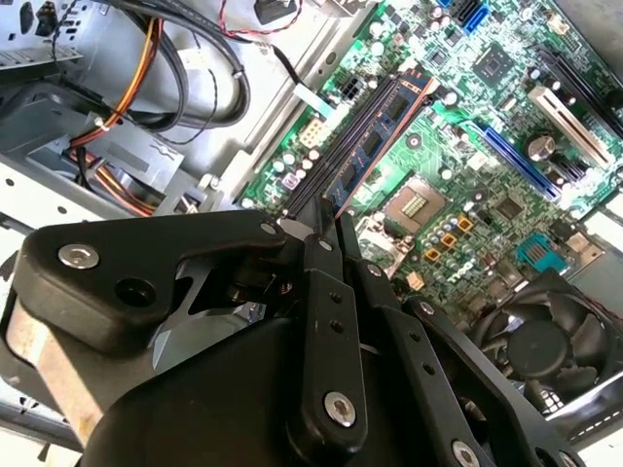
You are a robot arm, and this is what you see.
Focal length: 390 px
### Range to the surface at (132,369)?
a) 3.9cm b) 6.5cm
b)

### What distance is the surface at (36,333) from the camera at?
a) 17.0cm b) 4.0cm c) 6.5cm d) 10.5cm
c)

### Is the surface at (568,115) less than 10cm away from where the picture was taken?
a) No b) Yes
a)

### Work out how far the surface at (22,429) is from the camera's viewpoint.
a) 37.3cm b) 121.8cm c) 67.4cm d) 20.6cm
d)

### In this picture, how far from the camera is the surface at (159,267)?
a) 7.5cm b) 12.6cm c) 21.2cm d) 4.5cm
a)

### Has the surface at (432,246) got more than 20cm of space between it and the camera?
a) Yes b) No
a)

